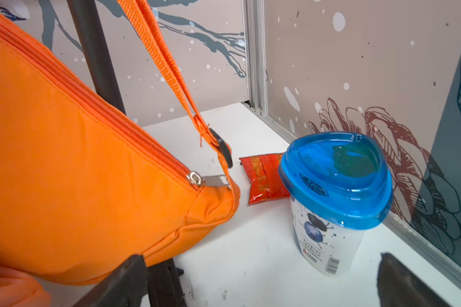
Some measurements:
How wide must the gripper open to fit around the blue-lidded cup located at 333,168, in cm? 8.9 centimetres.
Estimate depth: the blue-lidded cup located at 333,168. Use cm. 22.5 centimetres.
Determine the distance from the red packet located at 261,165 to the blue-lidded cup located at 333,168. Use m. 0.134 metres.
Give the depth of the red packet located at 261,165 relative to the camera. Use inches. 13.3 inches.
